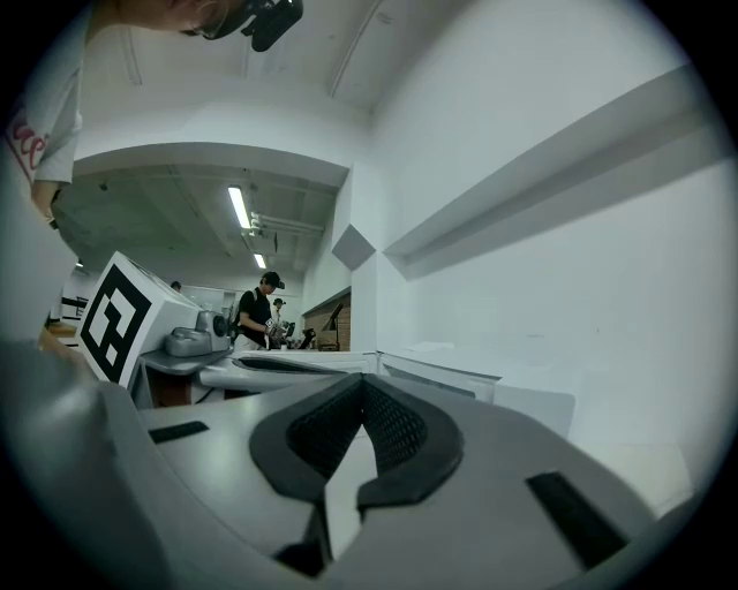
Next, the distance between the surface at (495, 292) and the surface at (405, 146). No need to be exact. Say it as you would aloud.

eighty-seven centimetres

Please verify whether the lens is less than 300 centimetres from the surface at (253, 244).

no

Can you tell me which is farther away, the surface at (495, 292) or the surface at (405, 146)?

the surface at (405, 146)

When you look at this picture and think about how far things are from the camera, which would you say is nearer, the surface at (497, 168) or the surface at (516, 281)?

the surface at (497, 168)

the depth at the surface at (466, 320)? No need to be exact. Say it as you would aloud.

sixty centimetres

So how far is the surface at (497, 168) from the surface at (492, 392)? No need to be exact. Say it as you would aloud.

fifty-three centimetres

